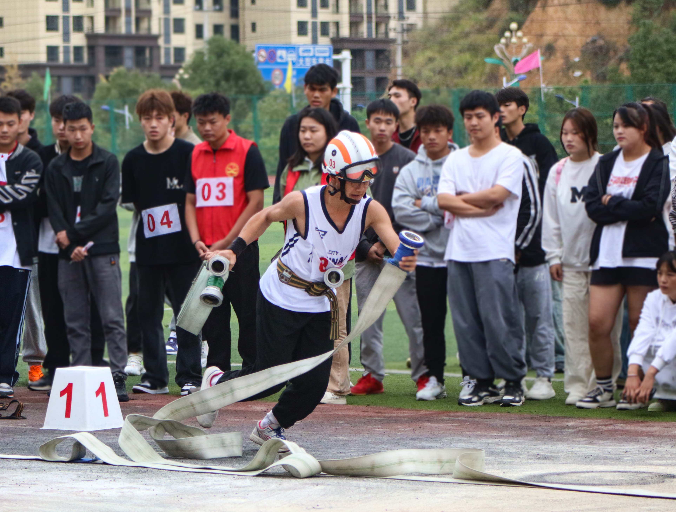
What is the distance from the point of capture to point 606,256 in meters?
13.7

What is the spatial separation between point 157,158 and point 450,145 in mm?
2471

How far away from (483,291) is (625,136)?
150cm

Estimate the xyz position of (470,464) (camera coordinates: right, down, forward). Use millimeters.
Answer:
(631, 989, 9211)

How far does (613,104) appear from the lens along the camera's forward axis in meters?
38.3

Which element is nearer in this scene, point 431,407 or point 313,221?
point 313,221

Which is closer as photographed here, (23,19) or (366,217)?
(366,217)

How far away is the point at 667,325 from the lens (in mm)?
13281

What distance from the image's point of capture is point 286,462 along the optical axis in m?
9.09

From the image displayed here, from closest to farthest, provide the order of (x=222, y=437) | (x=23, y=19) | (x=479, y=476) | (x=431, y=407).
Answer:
(x=479, y=476)
(x=222, y=437)
(x=431, y=407)
(x=23, y=19)

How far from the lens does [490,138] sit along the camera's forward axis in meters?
14.4

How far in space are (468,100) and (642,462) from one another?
4937 millimetres

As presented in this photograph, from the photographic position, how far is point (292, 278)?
10.7 m

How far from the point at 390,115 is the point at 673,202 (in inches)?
144

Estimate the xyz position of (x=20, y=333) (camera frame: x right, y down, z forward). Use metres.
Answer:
(-2.45, 0.60, 14.98)

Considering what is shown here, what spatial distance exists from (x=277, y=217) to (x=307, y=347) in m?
0.78

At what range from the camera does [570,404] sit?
1425 cm

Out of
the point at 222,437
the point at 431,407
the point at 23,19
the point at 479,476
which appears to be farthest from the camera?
the point at 23,19

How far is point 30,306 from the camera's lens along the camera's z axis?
16281mm

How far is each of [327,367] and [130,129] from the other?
160 feet

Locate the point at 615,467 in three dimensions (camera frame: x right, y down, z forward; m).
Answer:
(1.39, 1.05, 9.67)

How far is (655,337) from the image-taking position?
13.4m

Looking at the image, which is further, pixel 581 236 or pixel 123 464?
pixel 581 236
